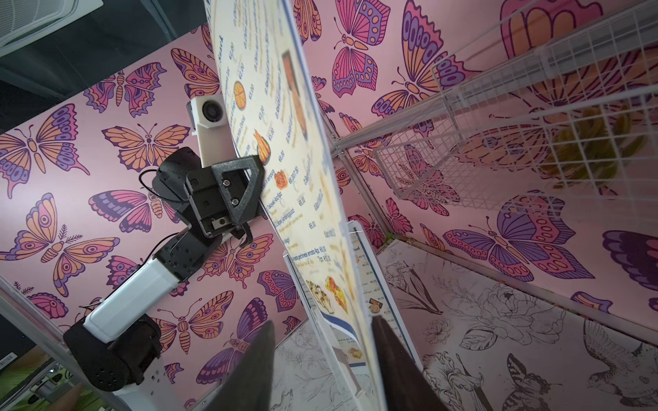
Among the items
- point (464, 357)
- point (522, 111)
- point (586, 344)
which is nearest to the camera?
point (522, 111)

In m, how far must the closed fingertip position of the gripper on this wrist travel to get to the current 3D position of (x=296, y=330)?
0.808

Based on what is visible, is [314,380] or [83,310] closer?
[314,380]

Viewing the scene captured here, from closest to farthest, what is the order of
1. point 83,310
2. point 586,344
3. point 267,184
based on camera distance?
point 267,184 → point 586,344 → point 83,310

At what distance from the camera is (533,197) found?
1.246 ft

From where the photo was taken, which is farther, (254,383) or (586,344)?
(586,344)

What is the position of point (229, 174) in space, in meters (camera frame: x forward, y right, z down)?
(0.245, -0.099, -0.026)

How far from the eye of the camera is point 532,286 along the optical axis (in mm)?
478

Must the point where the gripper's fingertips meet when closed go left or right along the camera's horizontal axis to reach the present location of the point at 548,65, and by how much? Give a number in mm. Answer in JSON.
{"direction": "right", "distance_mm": 231}

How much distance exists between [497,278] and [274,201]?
1.887 feet

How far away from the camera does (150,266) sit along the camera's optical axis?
0.329 metres

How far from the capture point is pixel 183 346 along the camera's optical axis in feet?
2.546

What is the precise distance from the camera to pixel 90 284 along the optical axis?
693 mm

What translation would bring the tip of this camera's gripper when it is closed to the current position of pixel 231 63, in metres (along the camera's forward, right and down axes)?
(0.092, -0.075, -0.155)

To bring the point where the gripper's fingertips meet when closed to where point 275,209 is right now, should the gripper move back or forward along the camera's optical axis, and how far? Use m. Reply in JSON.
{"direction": "forward", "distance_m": 0.125}

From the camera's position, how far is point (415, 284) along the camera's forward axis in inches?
25.49

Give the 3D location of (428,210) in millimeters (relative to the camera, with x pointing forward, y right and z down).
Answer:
(649, 296, 24)

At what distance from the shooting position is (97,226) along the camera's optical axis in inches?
27.06

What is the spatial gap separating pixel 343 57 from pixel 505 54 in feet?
1.168

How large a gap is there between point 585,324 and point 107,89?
1.198 m

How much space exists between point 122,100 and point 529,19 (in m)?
0.935

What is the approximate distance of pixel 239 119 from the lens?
0.213 meters

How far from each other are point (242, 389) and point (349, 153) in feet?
2.738

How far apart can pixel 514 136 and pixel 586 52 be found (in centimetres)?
14.8

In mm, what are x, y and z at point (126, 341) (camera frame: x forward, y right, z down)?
(387, -328, 218)

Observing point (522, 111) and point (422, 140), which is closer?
point (522, 111)

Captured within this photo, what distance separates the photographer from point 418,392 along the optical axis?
60 millimetres
